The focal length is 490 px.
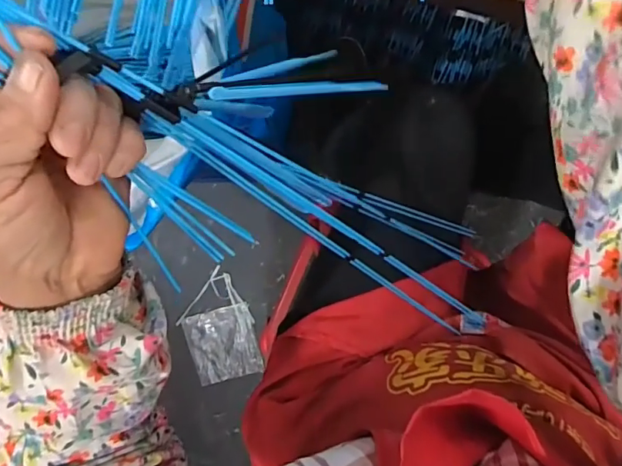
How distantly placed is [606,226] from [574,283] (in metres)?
0.031

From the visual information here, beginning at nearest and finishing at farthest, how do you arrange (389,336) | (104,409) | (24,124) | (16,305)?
(24,124)
(16,305)
(104,409)
(389,336)

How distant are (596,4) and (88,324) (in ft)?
0.926

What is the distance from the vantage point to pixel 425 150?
455 mm

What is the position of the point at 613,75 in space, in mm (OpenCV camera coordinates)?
(129, -67, 209)

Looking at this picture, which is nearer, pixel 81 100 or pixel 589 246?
pixel 81 100

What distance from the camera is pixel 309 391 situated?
46.3cm

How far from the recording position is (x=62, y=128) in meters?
0.199

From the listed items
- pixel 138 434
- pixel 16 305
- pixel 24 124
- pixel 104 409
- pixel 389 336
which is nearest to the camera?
pixel 24 124

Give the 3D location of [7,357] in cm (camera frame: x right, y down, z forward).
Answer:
(-15.2, 6.2, 24.4)

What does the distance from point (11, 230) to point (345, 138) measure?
457 mm

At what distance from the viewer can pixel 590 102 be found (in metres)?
0.226

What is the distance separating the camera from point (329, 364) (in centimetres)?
46.0

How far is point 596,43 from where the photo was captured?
22.0 cm

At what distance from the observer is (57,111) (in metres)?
0.197

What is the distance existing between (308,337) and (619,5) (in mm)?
356

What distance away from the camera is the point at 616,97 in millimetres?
210

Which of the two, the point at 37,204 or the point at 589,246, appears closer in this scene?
the point at 37,204

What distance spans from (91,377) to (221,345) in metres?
0.910

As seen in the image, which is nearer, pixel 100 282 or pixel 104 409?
pixel 100 282

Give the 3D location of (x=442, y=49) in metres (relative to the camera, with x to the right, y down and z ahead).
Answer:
(0.258, -0.361, 0.959)

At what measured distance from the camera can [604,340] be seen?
0.232 metres

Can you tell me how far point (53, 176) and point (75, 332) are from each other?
0.079 m
